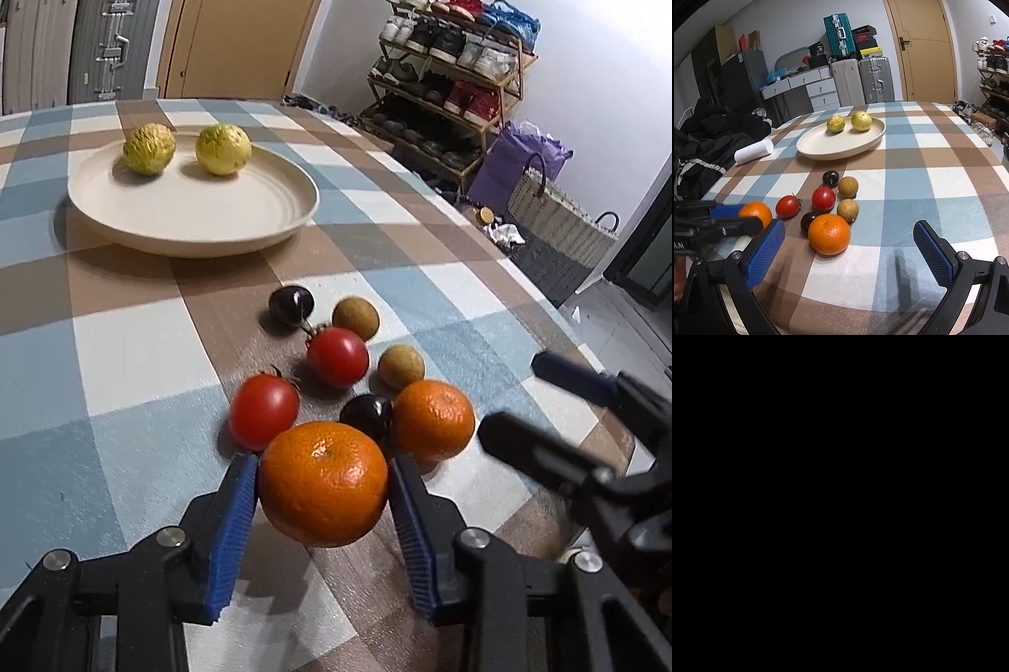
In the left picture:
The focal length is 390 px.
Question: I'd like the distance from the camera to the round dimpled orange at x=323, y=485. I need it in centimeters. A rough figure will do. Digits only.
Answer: 11

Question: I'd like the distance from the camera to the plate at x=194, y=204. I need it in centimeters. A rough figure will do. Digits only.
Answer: 28

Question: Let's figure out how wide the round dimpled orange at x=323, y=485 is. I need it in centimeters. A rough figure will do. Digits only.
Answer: 4

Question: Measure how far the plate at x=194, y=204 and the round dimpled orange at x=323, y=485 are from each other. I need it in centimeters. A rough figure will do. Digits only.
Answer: 25

